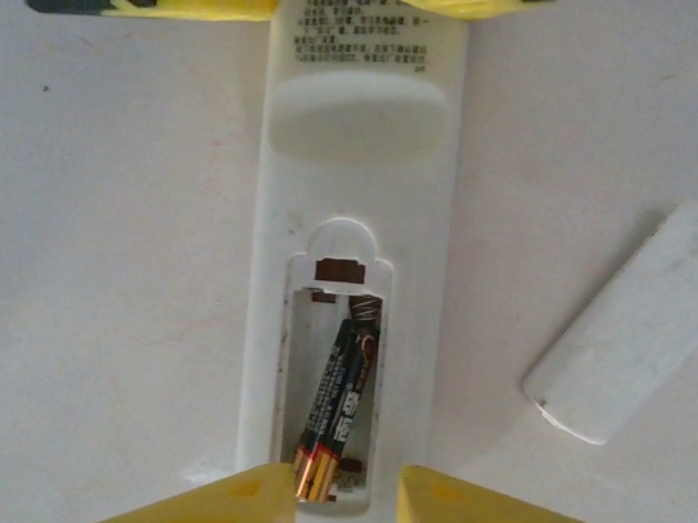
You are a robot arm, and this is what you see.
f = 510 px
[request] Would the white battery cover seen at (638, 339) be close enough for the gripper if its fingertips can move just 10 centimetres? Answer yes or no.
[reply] yes
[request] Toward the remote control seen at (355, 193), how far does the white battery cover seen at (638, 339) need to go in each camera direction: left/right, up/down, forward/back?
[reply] left: 7.0 centimetres; up: 3.5 centimetres; back: 0.3 centimetres
